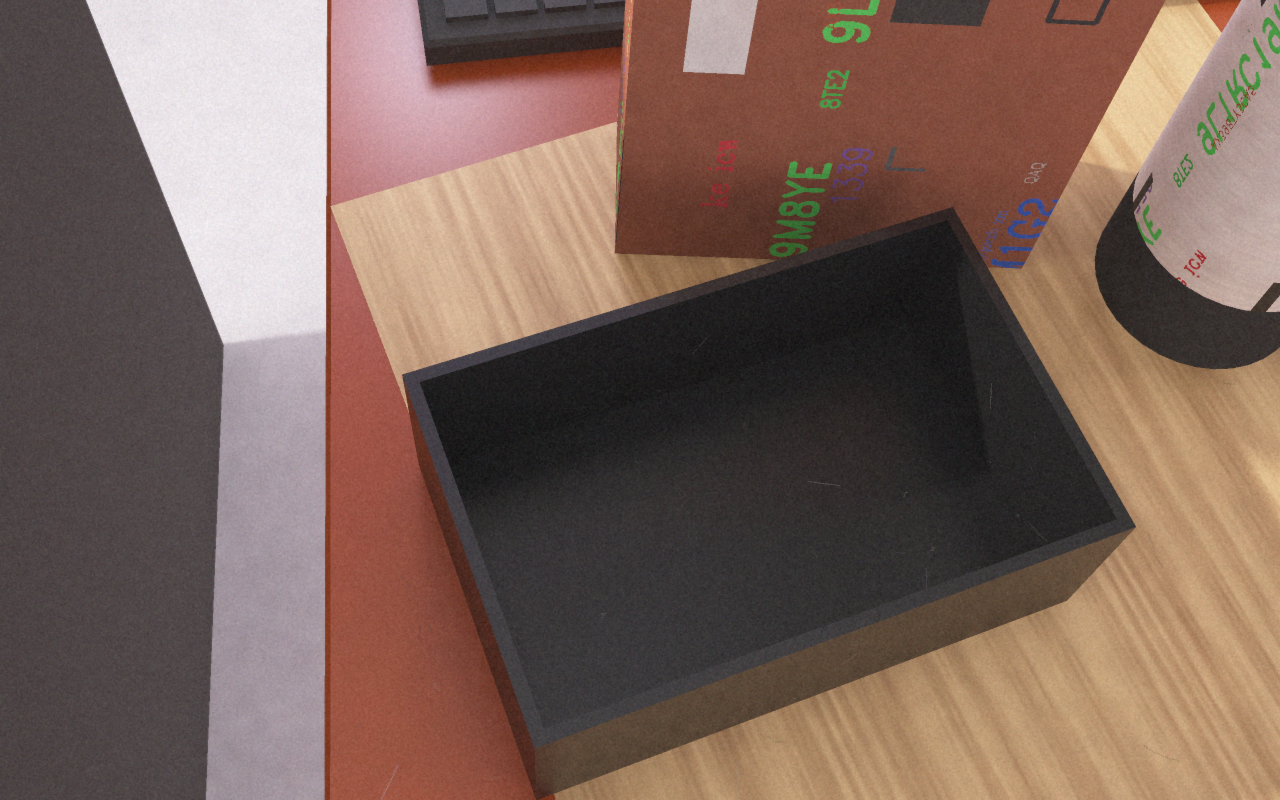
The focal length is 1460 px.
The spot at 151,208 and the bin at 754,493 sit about 88.2 centimeters from each other.
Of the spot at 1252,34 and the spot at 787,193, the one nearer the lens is the spot at 1252,34.
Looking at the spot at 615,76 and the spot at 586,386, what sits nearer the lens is the spot at 586,386.
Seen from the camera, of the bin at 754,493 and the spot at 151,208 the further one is the spot at 151,208.
